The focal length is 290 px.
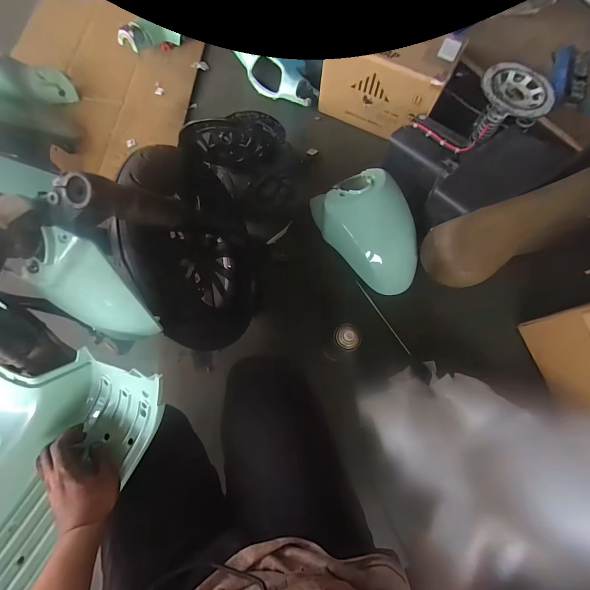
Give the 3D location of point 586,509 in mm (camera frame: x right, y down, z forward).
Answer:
(555, 408, 546)

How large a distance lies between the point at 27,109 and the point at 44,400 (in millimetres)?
1119

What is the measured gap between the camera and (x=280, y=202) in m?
0.89

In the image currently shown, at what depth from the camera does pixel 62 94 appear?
3.289ft

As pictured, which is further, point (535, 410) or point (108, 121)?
point (108, 121)

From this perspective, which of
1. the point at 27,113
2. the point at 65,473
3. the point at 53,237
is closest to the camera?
the point at 53,237

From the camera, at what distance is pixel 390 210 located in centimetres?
81.5

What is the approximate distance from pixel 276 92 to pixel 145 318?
39.40 inches

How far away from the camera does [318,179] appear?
3.781ft

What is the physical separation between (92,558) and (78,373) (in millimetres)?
233

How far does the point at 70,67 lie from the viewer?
3.542 ft

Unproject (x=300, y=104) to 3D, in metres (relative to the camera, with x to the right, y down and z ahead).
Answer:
(0.019, -0.686, 1.030)

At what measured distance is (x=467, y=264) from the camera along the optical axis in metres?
0.73

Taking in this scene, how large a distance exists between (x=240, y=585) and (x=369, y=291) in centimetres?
71.8

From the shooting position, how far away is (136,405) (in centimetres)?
42.6

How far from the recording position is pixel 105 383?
434 millimetres

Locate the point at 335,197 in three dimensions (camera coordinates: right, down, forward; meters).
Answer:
(0.112, -0.268, 0.788)

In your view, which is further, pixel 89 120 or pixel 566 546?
pixel 89 120

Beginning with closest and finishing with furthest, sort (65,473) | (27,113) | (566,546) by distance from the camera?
1. (65,473)
2. (566,546)
3. (27,113)

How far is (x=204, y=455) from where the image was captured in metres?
0.55

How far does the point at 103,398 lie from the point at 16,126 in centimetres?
103.8

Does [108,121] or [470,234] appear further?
[108,121]

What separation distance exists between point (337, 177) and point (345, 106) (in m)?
0.23
